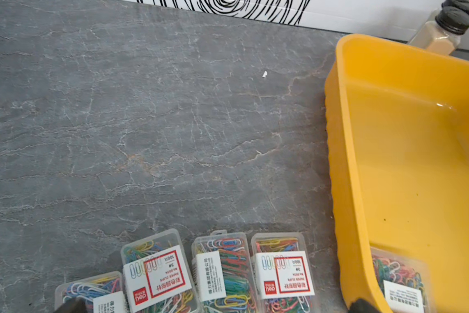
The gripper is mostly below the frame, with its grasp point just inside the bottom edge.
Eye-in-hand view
gripper advance needed to reach the yellow tray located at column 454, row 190	22.8 cm
the yellow tray L/R of the jaws	right
